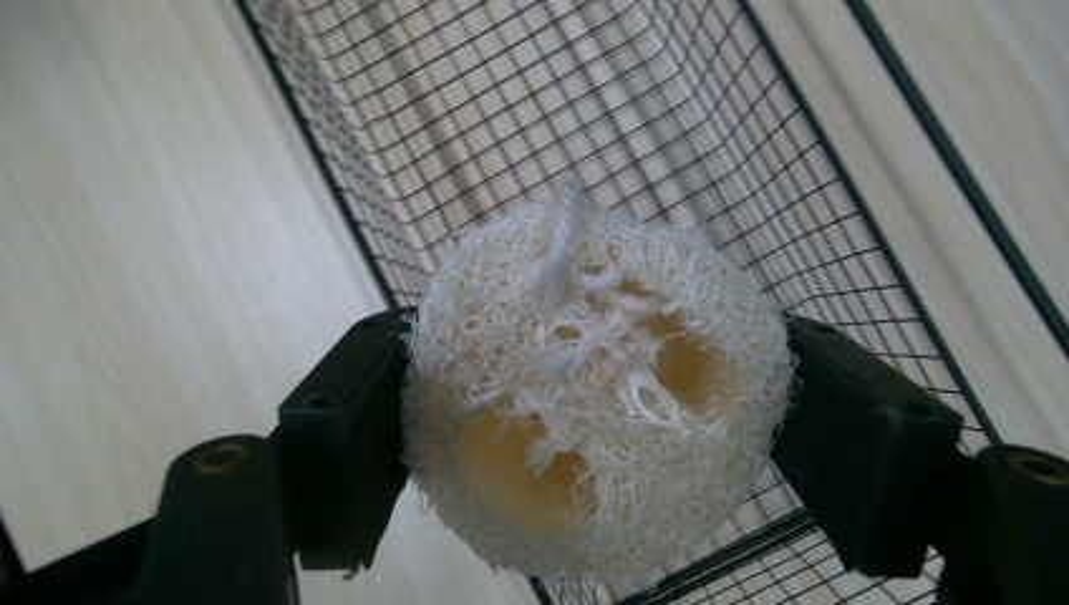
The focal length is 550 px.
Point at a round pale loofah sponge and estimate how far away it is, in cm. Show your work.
Position in the image: (598, 379)
Edges: (411, 343), (766, 450)
Size in pixels = sqrt((766 - 411)^2 + (450 - 343)^2) = 371 px
Actual size: about 5.1 cm
Distance = focal length * actual size / size in pixels = 550 * 5.1 / 371 = 7.6 cm
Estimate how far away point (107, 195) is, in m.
0.269
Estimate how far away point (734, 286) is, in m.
0.072
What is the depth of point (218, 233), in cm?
26.4
